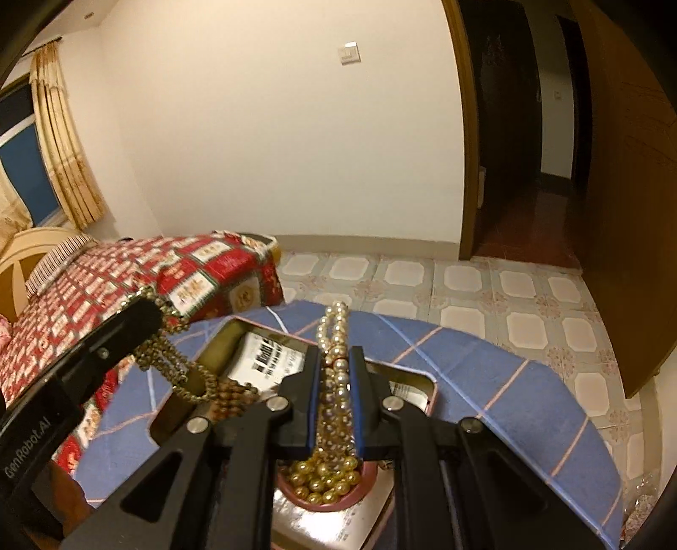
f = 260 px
Pixel column 508, row 188 and pixel column 172, row 279 differ in depth, and the closer of them is pixel column 172, row 279.
Seen from the camera, pixel column 125, row 180 lies at a depth of 1.560 metres.
Relative to the camera, pixel column 294, row 422 sits at a depth of 0.073 metres.
Pixel column 256, row 165 lies at a distance from pixel column 294, row 422 of about 1.472 metres.
Relative to the camera, pixel column 519, row 358 sits at a depth of 0.186 metres.
The z-distance from the camera to pixel column 256, row 165 is 1.289 metres.
Measured from the camera, pixel column 267, row 75 is 0.911 metres away.
The estimated distance from pixel column 125, row 180 to pixel column 508, row 188 is 3.452 metres.
